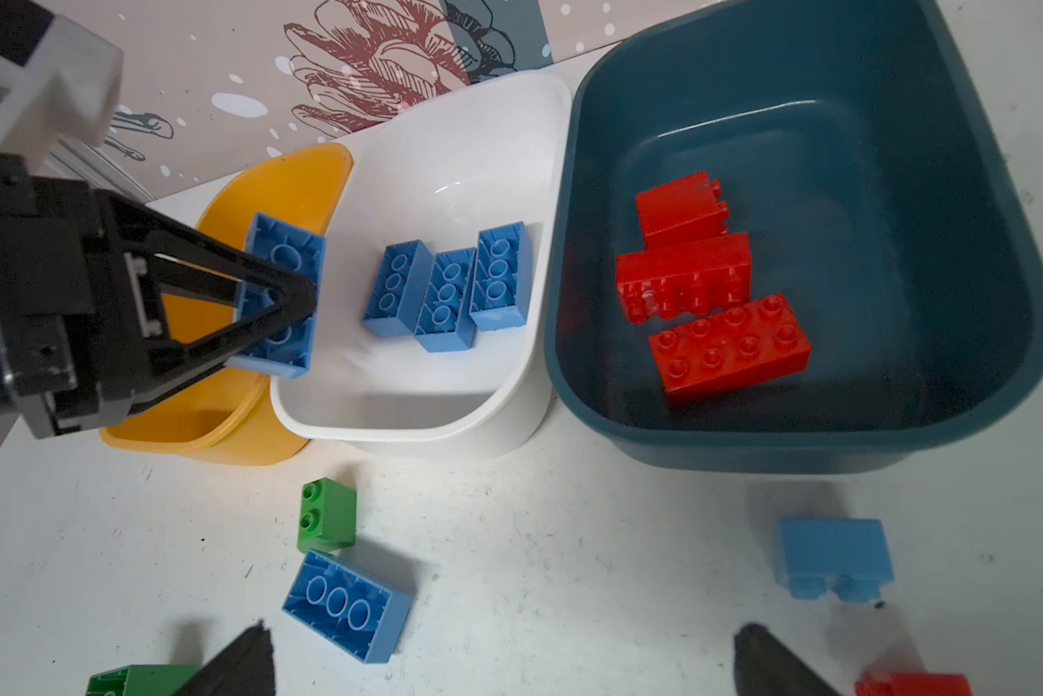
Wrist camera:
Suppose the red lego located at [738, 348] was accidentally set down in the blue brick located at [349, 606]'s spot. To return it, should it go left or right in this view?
Right
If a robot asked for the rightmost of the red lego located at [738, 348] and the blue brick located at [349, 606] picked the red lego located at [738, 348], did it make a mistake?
No
